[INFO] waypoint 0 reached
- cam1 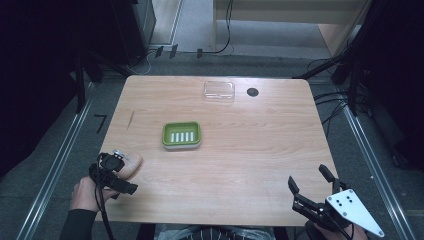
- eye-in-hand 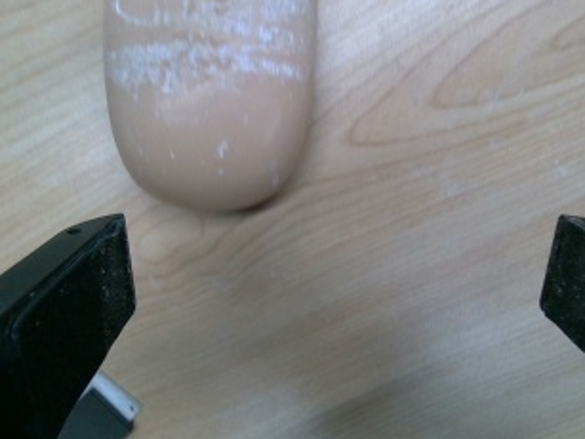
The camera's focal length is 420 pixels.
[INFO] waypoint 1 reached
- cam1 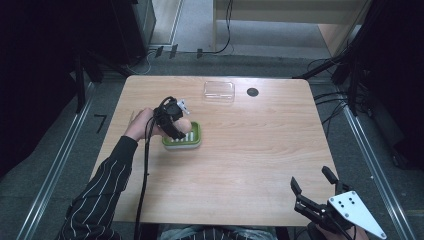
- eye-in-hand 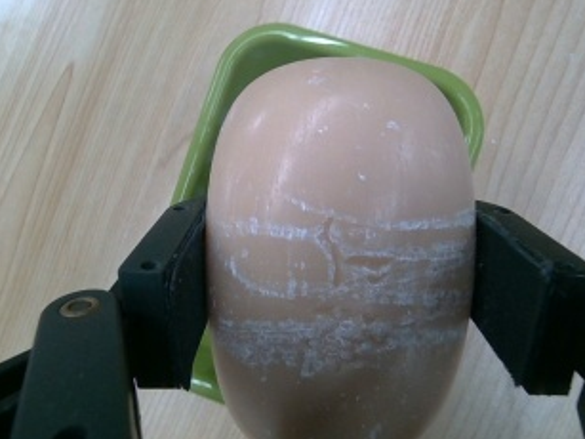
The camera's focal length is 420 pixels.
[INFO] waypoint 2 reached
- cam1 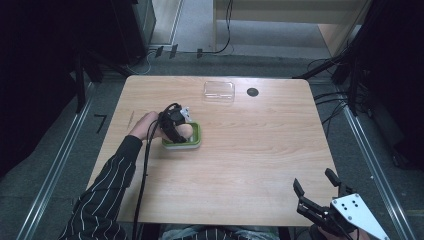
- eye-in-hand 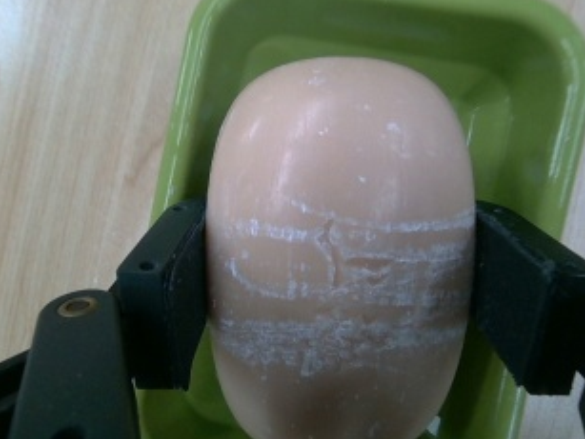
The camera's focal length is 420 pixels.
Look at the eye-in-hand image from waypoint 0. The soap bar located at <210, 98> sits 10.4 centimetres from the camera.
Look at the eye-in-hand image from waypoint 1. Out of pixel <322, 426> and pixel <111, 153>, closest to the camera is pixel <322, 426>.
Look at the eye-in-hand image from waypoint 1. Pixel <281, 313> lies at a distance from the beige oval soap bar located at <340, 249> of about 1.5 centimetres.
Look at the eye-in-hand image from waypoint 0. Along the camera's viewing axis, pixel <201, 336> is 13.9 centimetres out.
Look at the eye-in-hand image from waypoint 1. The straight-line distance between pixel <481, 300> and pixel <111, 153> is 15.5 centimetres.
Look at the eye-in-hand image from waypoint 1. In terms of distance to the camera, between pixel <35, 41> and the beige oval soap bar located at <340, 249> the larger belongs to pixel <35, 41>.
